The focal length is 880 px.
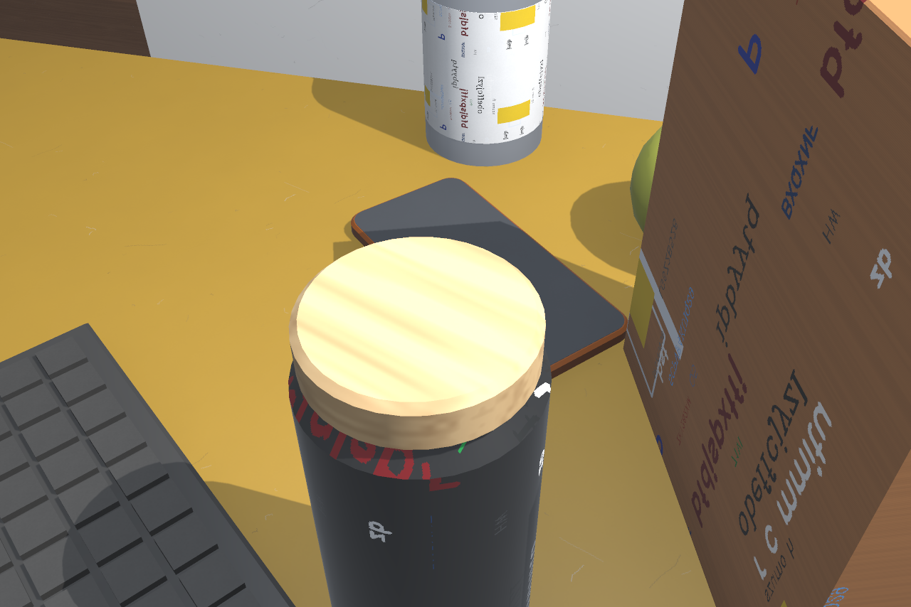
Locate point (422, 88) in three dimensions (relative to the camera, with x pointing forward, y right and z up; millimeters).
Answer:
(946, -35, 231)

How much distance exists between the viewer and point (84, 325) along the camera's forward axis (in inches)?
15.14

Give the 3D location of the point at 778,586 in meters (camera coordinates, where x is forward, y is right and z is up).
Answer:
(0.248, 0.091, -0.080)

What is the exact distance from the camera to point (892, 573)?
21.4cm

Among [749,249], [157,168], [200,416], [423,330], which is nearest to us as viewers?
[423,330]

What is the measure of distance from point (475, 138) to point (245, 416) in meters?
0.208

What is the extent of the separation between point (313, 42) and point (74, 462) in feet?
2.304

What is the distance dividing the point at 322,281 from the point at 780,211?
11.8 cm

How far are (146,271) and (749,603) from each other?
31.0 cm

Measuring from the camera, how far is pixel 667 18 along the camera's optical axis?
2.718 ft

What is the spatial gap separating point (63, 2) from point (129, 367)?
81.18 inches

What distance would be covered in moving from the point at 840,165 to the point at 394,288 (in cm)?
10.4

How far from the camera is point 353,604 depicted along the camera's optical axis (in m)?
0.239

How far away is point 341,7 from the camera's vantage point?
35.69 inches

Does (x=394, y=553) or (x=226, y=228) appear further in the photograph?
(x=226, y=228)

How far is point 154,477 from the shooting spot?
0.321m

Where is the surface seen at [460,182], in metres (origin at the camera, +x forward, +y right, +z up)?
(0.472, 0.003, 0.065)

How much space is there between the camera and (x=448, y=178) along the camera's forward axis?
1.558 feet

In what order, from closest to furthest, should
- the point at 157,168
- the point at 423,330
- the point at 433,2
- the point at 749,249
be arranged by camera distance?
1. the point at 423,330
2. the point at 749,249
3. the point at 433,2
4. the point at 157,168

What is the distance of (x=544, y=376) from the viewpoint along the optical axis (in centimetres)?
20.8

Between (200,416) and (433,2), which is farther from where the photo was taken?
(433,2)

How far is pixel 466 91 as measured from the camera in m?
0.467
